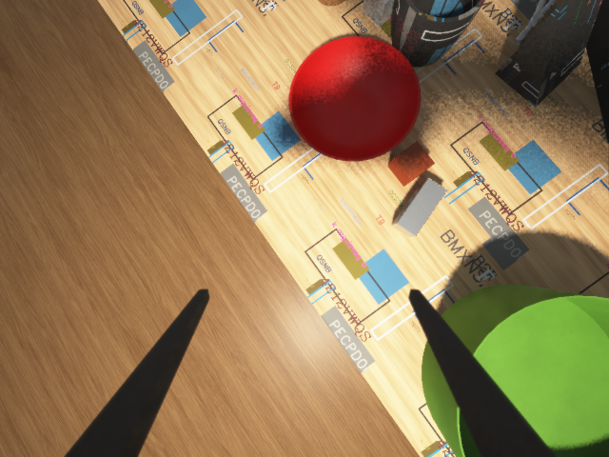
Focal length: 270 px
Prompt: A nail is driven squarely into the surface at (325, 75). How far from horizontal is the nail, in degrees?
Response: 48 deg.

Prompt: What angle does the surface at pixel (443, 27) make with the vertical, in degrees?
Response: 0 deg.

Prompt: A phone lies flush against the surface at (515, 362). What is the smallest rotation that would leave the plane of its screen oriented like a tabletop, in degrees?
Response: 0 deg.

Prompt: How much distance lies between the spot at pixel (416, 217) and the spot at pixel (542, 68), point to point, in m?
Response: 0.195 meters.

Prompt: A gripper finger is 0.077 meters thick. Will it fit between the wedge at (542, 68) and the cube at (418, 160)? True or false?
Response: True.

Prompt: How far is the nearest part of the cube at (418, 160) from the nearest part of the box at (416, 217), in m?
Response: 0.008 meters.

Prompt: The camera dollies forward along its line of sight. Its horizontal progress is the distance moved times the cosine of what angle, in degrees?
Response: 83 deg.

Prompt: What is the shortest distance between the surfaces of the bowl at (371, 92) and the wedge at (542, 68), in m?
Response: 0.103 meters.

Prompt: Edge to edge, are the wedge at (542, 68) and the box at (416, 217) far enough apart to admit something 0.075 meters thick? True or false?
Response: True.

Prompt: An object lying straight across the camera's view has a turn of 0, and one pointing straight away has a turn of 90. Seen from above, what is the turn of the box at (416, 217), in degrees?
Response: 55 deg.

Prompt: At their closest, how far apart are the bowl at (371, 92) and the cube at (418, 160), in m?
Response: 0.009 meters.

